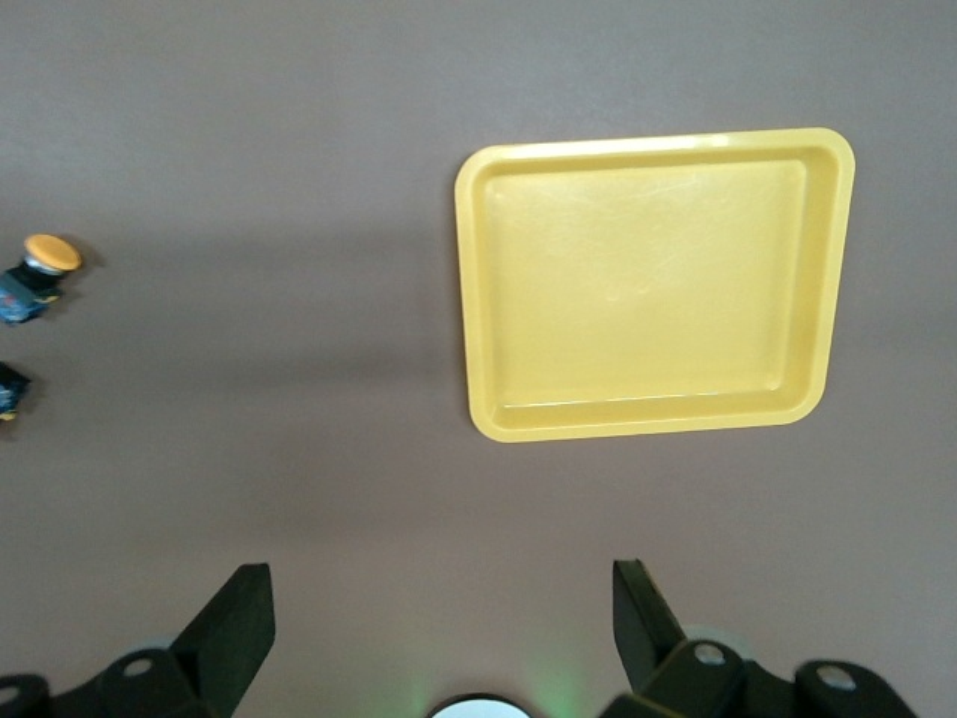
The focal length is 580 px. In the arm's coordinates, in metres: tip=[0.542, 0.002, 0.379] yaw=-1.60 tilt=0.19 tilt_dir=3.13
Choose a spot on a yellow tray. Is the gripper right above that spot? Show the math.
Yellow tray: at (651, 284)
Going straight down, the gripper lands at: (463, 305)
Error right in the image ≈ 0.172 m
Error up in the image ≈ 0.011 m
Image right, in the arm's axes = (cos(yaw), sin(yaw)) = (cos(-1.60), sin(-1.60)) = (-0.029, -1.000)
Image up, in the arm's axes = (-sin(yaw), cos(yaw)) = (1.000, -0.029)
Move = error right · image right + error up · image up = 0.172 · (-0.029, -1.000) + 0.011 · (1.000, -0.029) = (0.006, -0.172) m
New position = tip + move = (0.542, 0.002) + (0.006, -0.172) = (0.548, -0.170) m
Distance to move = √(0.006² + (-0.172)²) = 0.172 m
Lined up (within 0.02 m)? 0.172 ≥ 0.02, so no
